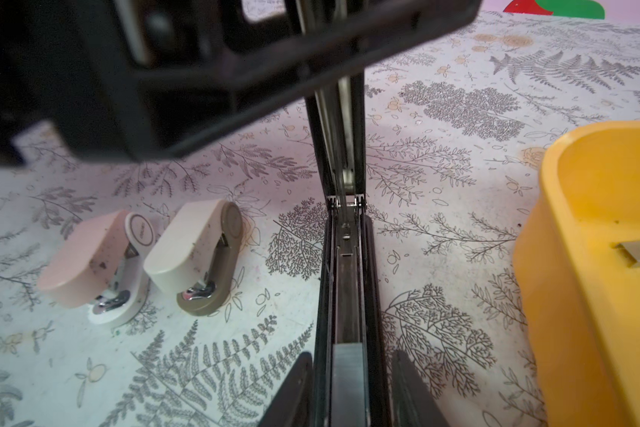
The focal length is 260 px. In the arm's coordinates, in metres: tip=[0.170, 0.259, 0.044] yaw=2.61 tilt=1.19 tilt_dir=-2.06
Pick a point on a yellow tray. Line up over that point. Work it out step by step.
Yellow tray: at (583, 353)
Where the gripper would land: (351, 371)
Gap right in the picture ≈ 0.079 m
Gap up in the picture ≈ 0.000 m
Picture right, in the arm's axes = (cos(yaw), sin(yaw)) = (cos(2.61), sin(2.61)) = (-0.862, 0.507)
Picture up, in the arm's axes = (-sin(yaw), cos(yaw)) = (-0.507, -0.862)
Move = gap right × picture right + gap up × picture up = 0.079 × (-0.862, 0.507) + 0.000 × (-0.507, -0.862) = (-0.068, 0.040) m
Goal = tip + move = (0.170, 0.259) + (-0.068, 0.040) = (0.102, 0.299) m
Length of the move = √((-0.068)² + 0.040²) = 0.079 m
Lined up already (within 0.02 m)? 0.079 ≥ 0.02, so no
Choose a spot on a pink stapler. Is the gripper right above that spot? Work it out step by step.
Pink stapler: at (85, 267)
Where the gripper would land: (351, 371)
Gap right in the picture ≈ -0.132 m
Gap up in the picture ≈ 0.043 m
Picture right, in the arm's axes = (cos(yaw), sin(yaw)) = (cos(2.61), sin(2.61)) = (-0.862, 0.507)
Picture up, in the arm's axes = (-sin(yaw), cos(yaw)) = (-0.507, -0.862)
Move = gap right × picture right + gap up × picture up = -0.132 × (-0.862, 0.507) + 0.043 × (-0.507, -0.862) = (0.092, -0.104) m
Goal = tip + move = (0.170, 0.259) + (0.092, -0.104) = (0.262, 0.155) m
Length of the move = √(0.092² + (-0.104)²) = 0.139 m
Lined up (within 0.02 m)? 0.139 ≥ 0.02, so no
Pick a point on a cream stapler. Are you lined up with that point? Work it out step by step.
Cream stapler: at (189, 244)
Where the gripper would land: (351, 371)
Gap right in the picture ≈ -0.083 m
Gap up in the picture ≈ 0.054 m
Picture right, in the arm's axes = (cos(yaw), sin(yaw)) = (cos(2.61), sin(2.61)) = (-0.862, 0.507)
Picture up, in the arm's axes = (-sin(yaw), cos(yaw)) = (-0.507, -0.862)
Move = gap right × picture right + gap up × picture up = -0.083 × (-0.862, 0.507) + 0.054 × (-0.507, -0.862) = (0.044, -0.089) m
Goal = tip + move = (0.170, 0.259) + (0.044, -0.089) = (0.214, 0.170) m
Length of the move = √(0.044² + (-0.089)²) = 0.099 m
Lined up (within 0.02 m)? 0.099 ≥ 0.02, so no
